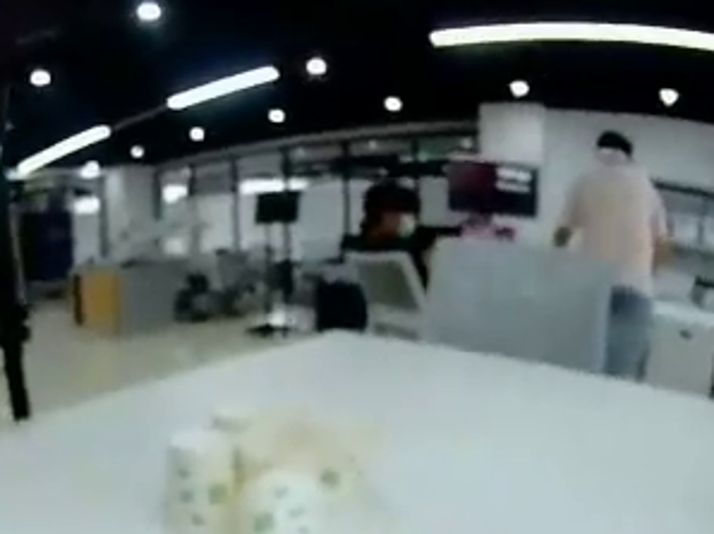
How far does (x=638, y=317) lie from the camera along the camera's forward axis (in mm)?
2055

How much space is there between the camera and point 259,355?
1024 mm

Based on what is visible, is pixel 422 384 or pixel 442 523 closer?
pixel 442 523

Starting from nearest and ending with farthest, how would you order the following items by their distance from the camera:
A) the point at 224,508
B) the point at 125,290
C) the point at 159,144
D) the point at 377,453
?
the point at 224,508
the point at 377,453
the point at 125,290
the point at 159,144

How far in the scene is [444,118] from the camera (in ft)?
18.457

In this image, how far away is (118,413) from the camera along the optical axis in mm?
641

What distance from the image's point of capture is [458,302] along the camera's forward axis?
3.943 feet

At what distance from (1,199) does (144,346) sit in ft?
13.860

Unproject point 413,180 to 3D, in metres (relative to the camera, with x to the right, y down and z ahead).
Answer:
(0.682, -1.016, 5.893)

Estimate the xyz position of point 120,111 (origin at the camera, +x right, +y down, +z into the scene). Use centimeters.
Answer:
(-253.1, -192.7, 523.7)

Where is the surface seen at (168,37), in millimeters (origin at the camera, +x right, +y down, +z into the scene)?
(-1396, -2023, 3787)

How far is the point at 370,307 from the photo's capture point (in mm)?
2556

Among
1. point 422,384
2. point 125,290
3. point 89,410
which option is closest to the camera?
point 89,410

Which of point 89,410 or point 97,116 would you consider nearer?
point 89,410

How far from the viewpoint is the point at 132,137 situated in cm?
557.7

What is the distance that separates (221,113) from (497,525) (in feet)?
19.915

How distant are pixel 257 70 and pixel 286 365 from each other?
3983 millimetres

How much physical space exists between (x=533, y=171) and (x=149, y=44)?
3.140 m

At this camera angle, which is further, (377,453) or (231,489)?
(377,453)

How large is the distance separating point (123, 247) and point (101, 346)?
1395 mm

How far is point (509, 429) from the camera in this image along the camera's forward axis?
0.658 m

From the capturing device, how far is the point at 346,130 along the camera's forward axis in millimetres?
6026

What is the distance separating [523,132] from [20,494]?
5.382m
